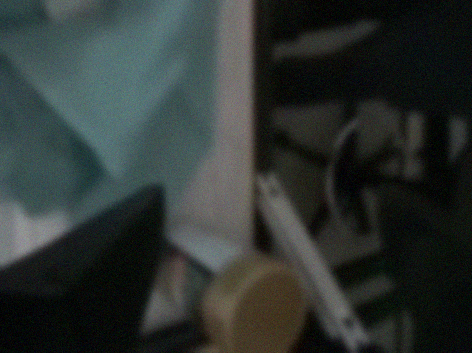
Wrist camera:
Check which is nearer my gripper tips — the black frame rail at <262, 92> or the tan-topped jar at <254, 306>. The tan-topped jar.
